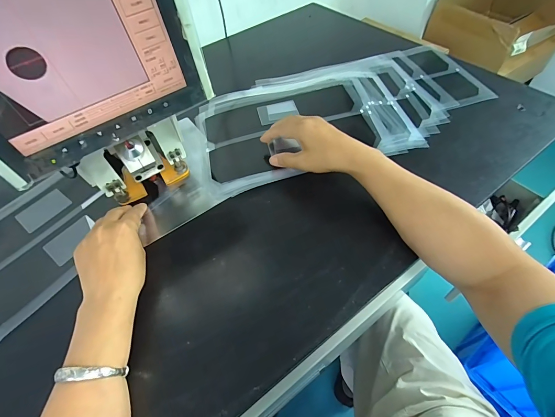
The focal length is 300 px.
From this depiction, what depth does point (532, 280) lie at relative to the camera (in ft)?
0.95

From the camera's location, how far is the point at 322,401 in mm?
933

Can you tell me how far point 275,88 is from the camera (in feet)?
1.88

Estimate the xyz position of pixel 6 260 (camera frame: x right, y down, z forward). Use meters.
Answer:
(-0.367, 0.070, 0.402)

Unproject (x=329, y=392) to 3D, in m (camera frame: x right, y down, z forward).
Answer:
(0.165, 0.580, 0.940)

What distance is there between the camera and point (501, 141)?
463 millimetres

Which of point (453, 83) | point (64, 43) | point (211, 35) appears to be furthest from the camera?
point (211, 35)

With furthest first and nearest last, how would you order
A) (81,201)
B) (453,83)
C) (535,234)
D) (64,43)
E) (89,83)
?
(535,234)
(453,83)
(81,201)
(89,83)
(64,43)

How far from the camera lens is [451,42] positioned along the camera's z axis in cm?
127.4

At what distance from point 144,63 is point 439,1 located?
4.669 feet

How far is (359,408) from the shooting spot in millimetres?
581

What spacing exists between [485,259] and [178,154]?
1.310 feet

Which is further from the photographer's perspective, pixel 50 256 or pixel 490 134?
pixel 490 134

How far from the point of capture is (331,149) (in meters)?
0.37

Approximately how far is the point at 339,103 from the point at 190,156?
0.886ft

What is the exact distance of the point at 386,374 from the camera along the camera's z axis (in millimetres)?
564

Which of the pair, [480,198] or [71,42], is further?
[480,198]

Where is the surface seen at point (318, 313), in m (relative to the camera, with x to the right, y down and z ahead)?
(0.045, 0.115, 0.326)

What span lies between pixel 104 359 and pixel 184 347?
0.07 metres

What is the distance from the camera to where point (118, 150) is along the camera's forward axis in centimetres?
34.2

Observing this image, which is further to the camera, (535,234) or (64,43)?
(535,234)

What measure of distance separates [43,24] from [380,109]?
0.45 metres
